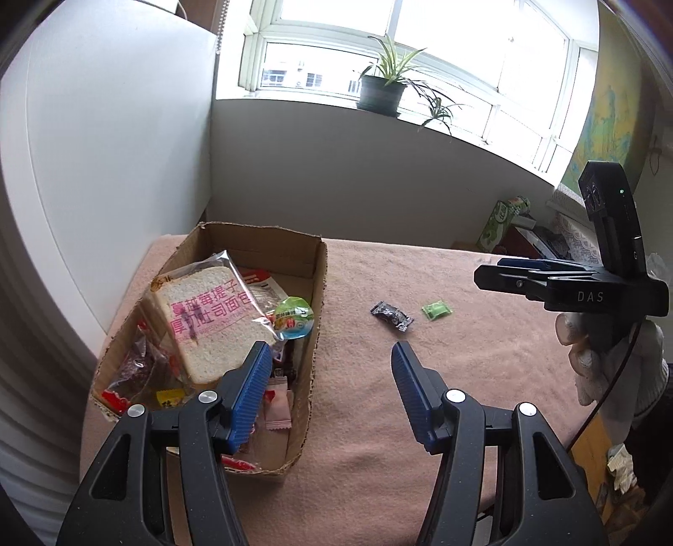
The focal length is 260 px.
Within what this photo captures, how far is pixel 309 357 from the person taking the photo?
0.21 meters

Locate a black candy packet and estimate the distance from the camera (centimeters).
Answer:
[390,315], 30.9 centimeters

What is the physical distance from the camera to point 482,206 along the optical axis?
92.7 cm

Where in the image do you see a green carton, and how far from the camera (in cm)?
[498, 219], 92.5 cm

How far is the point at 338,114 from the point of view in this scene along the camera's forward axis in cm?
63.8

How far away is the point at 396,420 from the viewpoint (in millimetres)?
215

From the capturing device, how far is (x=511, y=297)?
1.309 ft

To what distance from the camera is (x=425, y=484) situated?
0.17 metres

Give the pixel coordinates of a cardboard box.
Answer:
(319,273)

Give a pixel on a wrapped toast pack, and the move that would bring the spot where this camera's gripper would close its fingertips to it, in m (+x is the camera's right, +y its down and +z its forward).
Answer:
(210, 318), offset (-0.099, -0.002, 0.062)

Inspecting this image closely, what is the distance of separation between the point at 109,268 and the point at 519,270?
418 millimetres

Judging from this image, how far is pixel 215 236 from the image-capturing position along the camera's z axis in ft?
1.02

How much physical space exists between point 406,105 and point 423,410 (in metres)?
1.60

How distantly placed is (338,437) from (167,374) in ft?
0.54

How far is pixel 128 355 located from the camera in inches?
6.51

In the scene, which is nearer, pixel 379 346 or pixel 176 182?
pixel 379 346

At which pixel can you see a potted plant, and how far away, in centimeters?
(382, 90), 60.4 centimeters

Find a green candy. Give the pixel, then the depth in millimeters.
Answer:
(436, 311), 338 millimeters

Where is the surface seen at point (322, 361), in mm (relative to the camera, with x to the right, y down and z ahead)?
(-9, 85, 255)

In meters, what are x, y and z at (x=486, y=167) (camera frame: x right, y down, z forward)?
(0.602, -0.434, 0.805)

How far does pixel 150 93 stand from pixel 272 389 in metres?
0.44

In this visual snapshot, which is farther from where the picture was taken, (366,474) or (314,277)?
(314,277)
